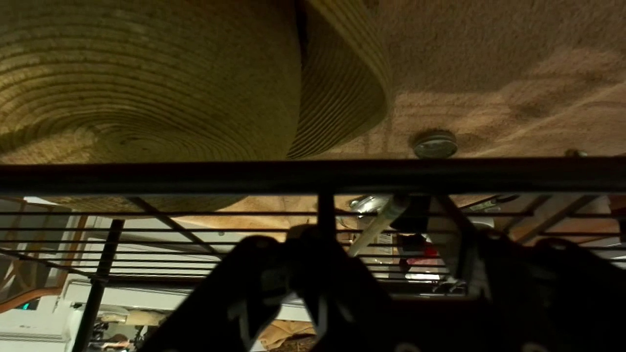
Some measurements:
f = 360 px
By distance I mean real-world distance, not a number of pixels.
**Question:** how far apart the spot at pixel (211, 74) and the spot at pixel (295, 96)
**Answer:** about 6.4 centimeters

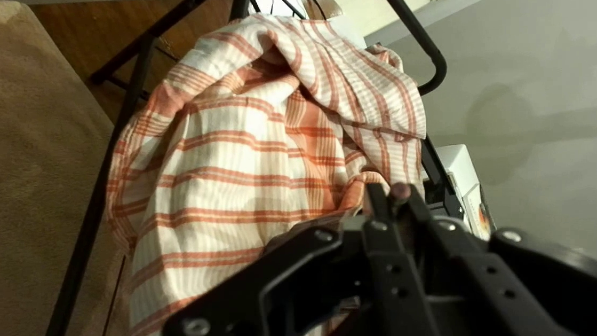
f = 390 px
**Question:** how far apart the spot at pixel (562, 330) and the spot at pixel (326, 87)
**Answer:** about 31.5 centimeters

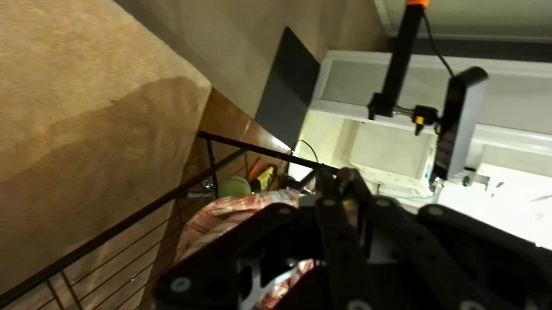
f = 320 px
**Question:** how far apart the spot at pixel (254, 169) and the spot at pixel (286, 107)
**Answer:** about 158.9 centimeters

